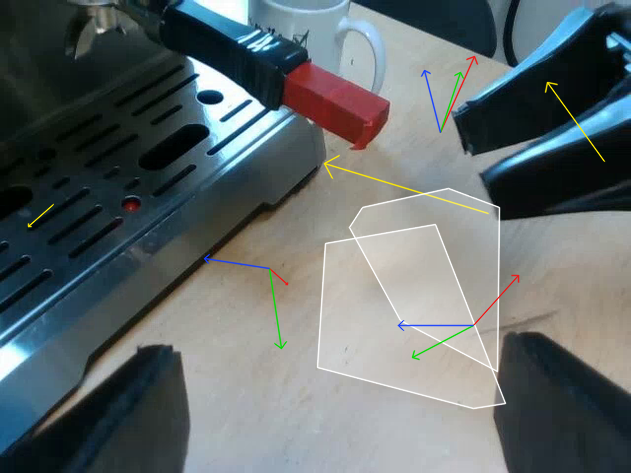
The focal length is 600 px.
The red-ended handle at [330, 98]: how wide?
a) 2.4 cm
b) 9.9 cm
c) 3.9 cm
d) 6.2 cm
a
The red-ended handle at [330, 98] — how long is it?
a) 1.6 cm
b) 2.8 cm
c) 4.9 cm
c
